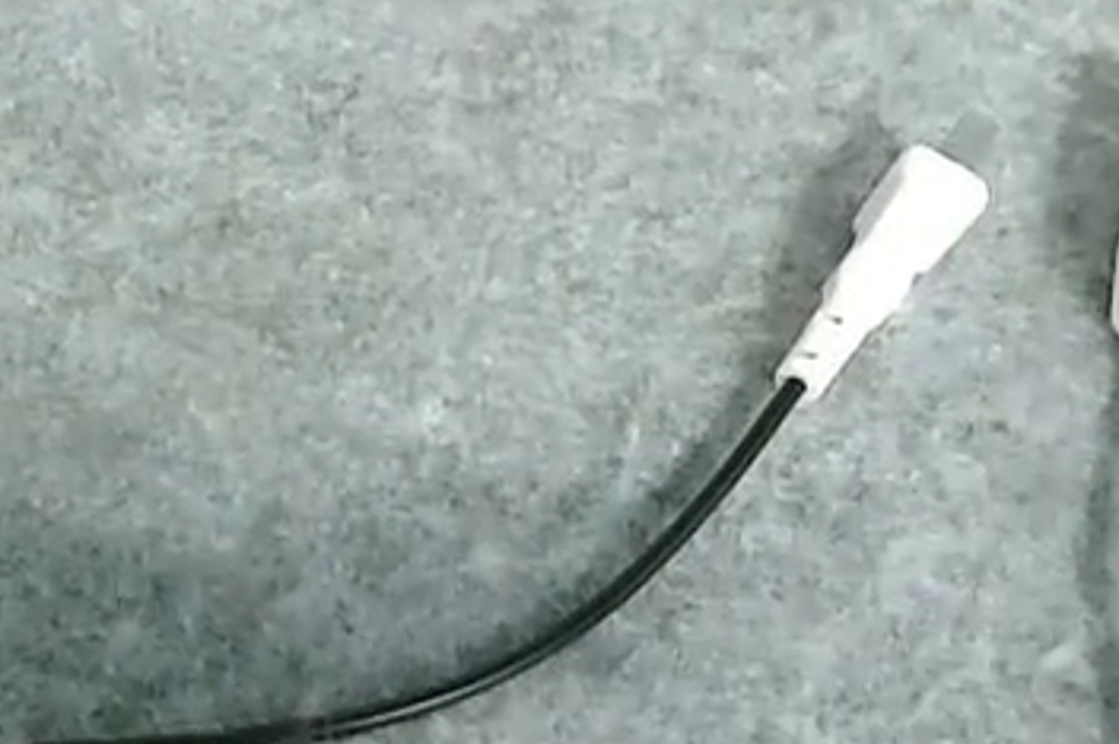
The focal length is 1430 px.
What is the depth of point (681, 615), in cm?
20.5
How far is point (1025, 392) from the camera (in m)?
0.222
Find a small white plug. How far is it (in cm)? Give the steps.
Position in the image: (926, 198)
Opposite edges: (793, 380), (959, 159)
Span in pixels = √((959 − 793)² + (380 − 159)²) = 276 px
Physical span ≈ 4.0 cm
Distance = focal length × physical span / span in pixels = 1430 × 4.0 / 276 = 20.7 cm
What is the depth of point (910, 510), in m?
0.213
